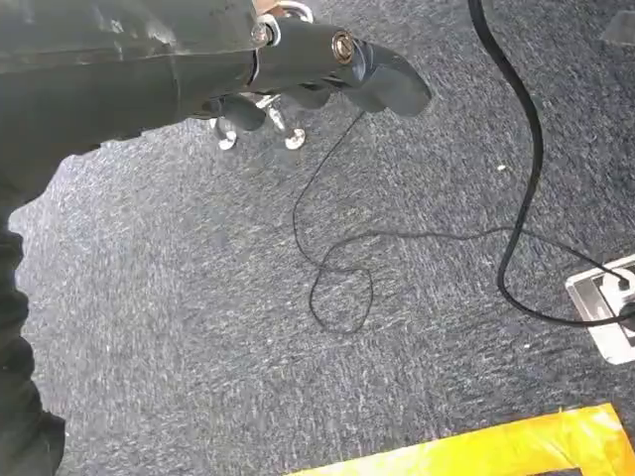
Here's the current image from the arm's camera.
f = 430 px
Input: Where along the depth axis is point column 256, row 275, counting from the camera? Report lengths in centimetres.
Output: Somewhere near 80.3 cm.
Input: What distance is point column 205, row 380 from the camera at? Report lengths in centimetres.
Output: 76.8 cm.
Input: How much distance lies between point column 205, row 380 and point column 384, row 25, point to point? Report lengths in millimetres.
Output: It's about 789 mm.
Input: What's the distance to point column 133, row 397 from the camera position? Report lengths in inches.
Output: About 33.0 in from the camera.
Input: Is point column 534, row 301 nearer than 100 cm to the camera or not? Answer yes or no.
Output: Yes.
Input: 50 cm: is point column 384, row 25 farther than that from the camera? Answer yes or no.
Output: Yes.
